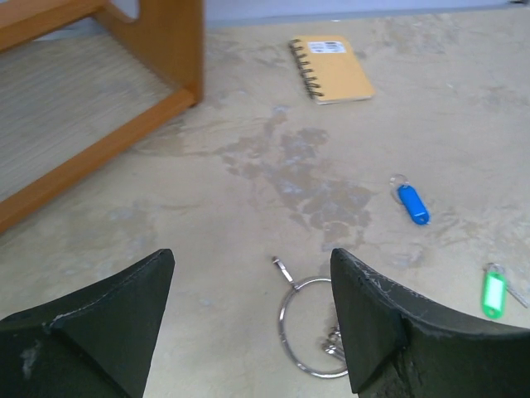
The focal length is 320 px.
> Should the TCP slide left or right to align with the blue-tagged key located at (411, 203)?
Right.
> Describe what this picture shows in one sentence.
Two dark gripper fingers reach over a stained, greyish surface holding a metal ring, a blue tag, a green tag and a spiral notebook, with part of a wooden frame at the upper left.
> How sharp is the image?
Somewhat soft and slightly blurry.
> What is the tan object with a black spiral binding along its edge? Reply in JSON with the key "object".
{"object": "notebook"}
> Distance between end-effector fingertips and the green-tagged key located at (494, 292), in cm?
30.4 centimetres.
